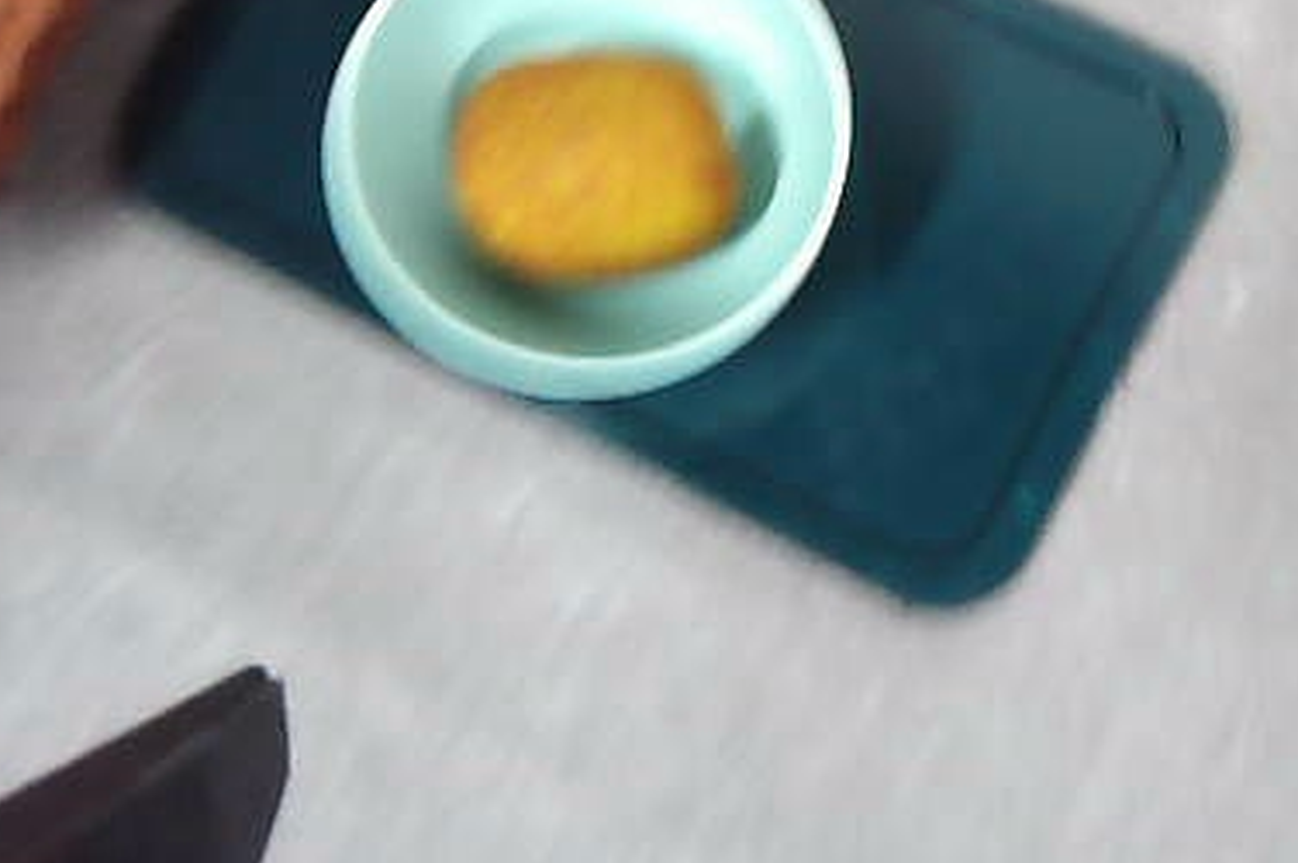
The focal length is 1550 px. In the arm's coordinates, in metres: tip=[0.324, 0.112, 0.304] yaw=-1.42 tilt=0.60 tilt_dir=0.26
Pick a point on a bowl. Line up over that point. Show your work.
Bowl: at (588, 336)
Where the gripper would land: (929, 704)
Gap right in the image ≈ -0.081 m
Gap up in the image ≈ 0.086 m
Image right, in the arm's axes = (cos(yaw), sin(yaw)) = (cos(-1.42), sin(-1.42)) = (0.150, -0.989)
Image up, in the arm's axes = (-sin(yaw), cos(yaw)) = (0.989, 0.150)
Move = gap right · image right + gap up · image up = -0.081 · (0.150, -0.989) + 0.086 · (0.989, 0.150) = (0.073, 0.093) m
Goal = tip + move = (0.324, 0.112) + (0.073, 0.093) = (0.397, 0.205) m
Distance to move = √(0.073² + 0.093²) = 0.118 m
Lined up to begin with (within 0.02 m)? 0.118 ≥ 0.02, so no
